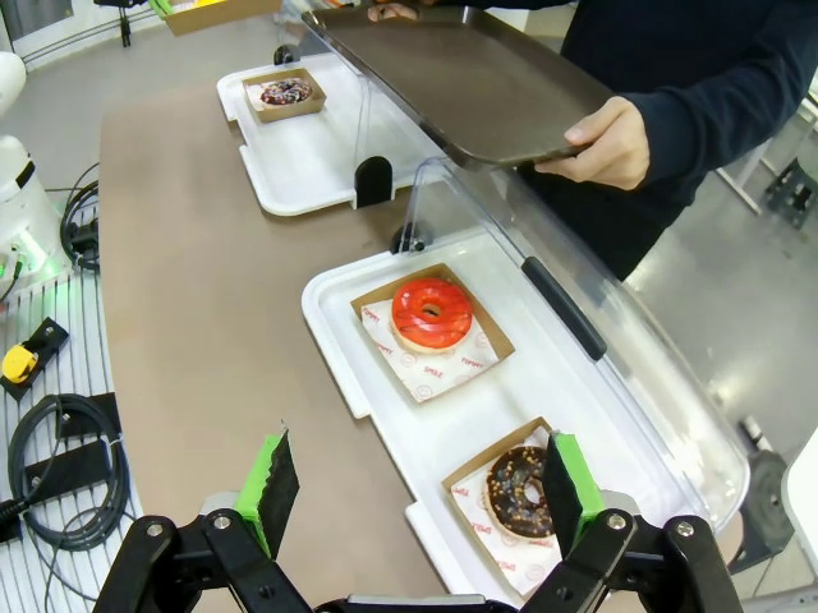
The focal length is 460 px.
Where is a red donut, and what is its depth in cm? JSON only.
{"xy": [432, 312], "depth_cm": 50.8}
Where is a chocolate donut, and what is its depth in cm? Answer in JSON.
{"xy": [518, 469], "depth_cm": 41.5}
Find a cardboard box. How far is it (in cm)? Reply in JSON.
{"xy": [269, 114], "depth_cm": 71.8}
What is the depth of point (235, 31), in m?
2.816
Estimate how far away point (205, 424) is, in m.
0.440
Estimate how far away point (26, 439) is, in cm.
50.3
